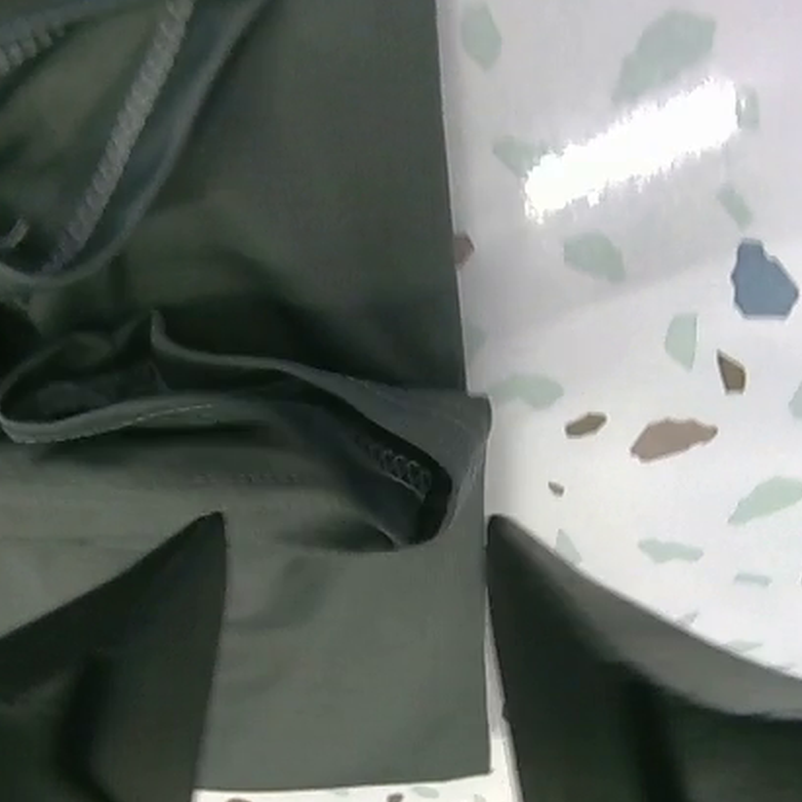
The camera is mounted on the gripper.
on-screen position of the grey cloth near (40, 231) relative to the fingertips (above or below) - Above.
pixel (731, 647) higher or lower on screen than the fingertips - Lower.
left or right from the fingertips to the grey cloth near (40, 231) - Left.
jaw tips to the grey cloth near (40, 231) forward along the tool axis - 0.045 metres.
